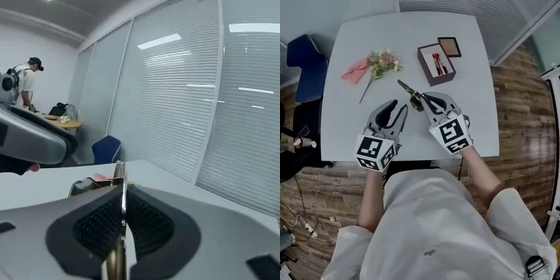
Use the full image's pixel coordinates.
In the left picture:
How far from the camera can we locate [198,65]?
0.770 m

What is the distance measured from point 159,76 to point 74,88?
2.396m

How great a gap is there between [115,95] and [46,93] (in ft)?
7.752

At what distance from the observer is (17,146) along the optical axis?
7.5 centimetres

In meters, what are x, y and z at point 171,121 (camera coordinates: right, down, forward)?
(0.233, -0.135, 0.937)

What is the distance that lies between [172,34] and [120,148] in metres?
1.211

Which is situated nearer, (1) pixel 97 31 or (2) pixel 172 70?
(2) pixel 172 70

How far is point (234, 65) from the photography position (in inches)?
24.27

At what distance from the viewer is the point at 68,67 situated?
8.677ft

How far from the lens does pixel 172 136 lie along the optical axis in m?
0.930

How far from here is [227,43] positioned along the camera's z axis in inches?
24.29

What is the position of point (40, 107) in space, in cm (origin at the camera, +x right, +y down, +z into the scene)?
(-244.7, -75.8, 250.5)

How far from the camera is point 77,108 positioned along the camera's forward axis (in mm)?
2315

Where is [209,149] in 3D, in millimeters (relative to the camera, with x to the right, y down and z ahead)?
(434, 64, 756)

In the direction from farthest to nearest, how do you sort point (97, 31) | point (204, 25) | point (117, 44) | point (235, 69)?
point (97, 31), point (117, 44), point (204, 25), point (235, 69)

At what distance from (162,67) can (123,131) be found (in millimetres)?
726

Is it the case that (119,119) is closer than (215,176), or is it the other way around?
(215,176)

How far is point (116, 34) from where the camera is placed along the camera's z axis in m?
1.476

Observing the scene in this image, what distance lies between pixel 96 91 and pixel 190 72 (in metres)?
1.445

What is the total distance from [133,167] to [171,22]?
131.2cm

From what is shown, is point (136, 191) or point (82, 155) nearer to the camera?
point (136, 191)

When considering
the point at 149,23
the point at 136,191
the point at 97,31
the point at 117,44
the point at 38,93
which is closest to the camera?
the point at 136,191

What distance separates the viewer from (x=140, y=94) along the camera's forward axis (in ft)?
3.767
